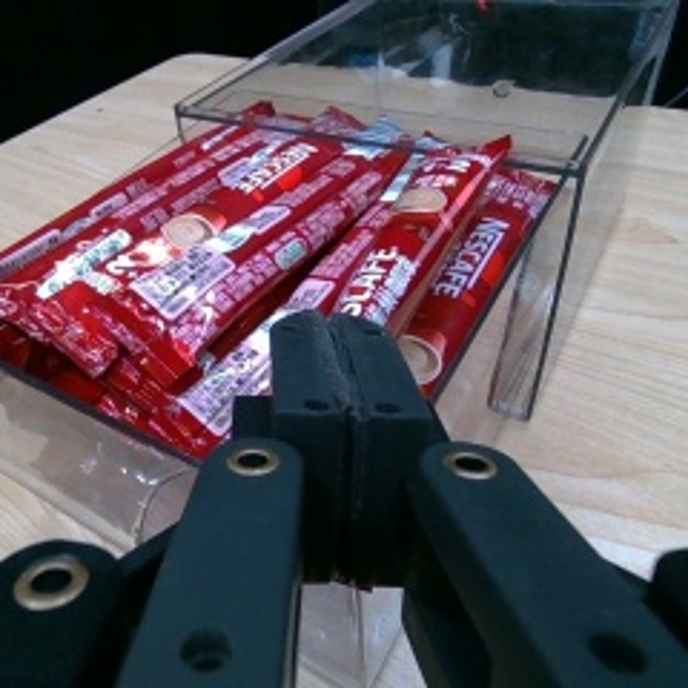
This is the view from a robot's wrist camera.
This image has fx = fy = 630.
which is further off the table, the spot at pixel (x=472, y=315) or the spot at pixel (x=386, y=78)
the spot at pixel (x=472, y=315)
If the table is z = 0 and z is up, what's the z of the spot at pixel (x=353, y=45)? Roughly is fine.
4 inches
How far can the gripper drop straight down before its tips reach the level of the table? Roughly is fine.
5 inches
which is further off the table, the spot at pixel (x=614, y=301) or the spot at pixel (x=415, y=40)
the spot at pixel (x=415, y=40)
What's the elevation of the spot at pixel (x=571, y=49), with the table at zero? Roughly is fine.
4 inches
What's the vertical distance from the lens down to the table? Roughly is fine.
8 inches
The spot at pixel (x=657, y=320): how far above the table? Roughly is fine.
0 inches
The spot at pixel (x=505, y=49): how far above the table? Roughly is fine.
3 inches
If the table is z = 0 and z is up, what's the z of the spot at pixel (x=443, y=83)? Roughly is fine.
3 inches
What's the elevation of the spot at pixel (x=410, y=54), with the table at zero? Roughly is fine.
3 inches
